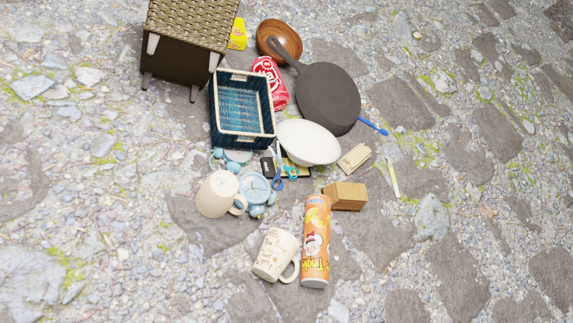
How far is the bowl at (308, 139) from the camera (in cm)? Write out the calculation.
Edge pixels: (279, 142), (338, 142)
True size parallel to the image plane ≈ 15.5 cm
Size in the image = 338 − 279 = 59 px
Focal length ≈ 410 px
Distance = focal length × true size ÷ size in the image = 410 × 15.5 ÷ 59 = 107.7 cm
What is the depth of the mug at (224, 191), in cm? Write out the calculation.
Edge pixels: (194, 200), (247, 200)
True size parallel to the image plane ≈ 11.4 cm
Size in the image = 247 − 194 = 53 px
Distance = focal length × true size ÷ size in the image = 410 × 11.4 ÷ 53 = 88.2 cm
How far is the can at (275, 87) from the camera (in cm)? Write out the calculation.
Edge pixels: (257, 57), (286, 106)
True size parallel to the image plane ≈ 15.5 cm
Size in the image = √((286 − 257)² + (106 − 57)²) = 57 px
Distance = focal length × true size ÷ size in the image = 410 × 15.5 ÷ 57 = 111.5 cm
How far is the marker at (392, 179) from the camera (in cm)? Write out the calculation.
Edge pixels: (387, 156), (398, 198)
True size parallel to the image plane ≈ 12.8 cm
Size in the image = √((398 − 387)² + (198 − 156)²) = 43 px
Distance = focal length × true size ÷ size in the image = 410 × 12.8 ÷ 43 = 122.0 cm
